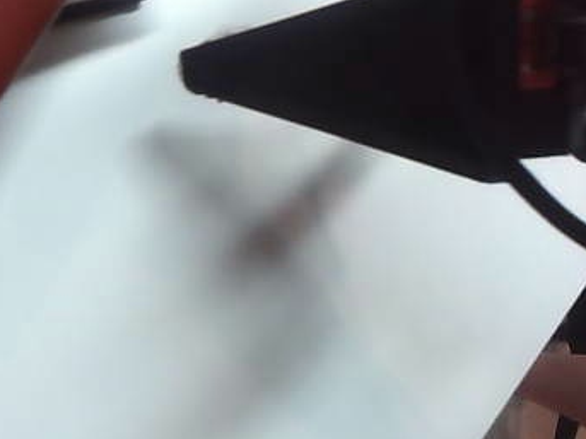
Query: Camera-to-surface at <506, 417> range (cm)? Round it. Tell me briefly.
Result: About 174 cm from the camera.
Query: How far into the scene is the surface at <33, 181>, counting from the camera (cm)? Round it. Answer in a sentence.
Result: It's about 20 cm away.
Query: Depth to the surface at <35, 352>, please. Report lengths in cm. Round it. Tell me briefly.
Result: Looks like 19 cm.
